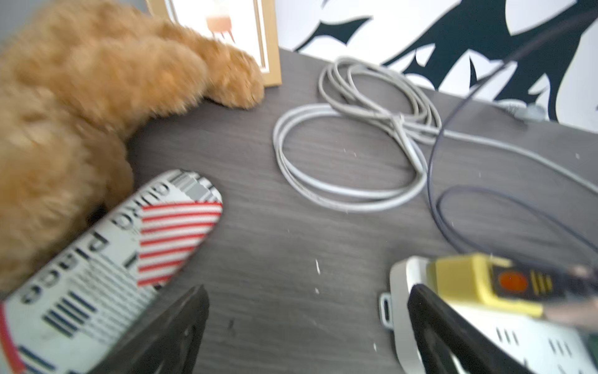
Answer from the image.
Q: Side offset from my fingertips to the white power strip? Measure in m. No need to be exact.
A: right 0.17 m
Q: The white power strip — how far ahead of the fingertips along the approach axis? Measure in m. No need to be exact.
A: 0.02 m
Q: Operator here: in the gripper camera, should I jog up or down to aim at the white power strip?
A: down
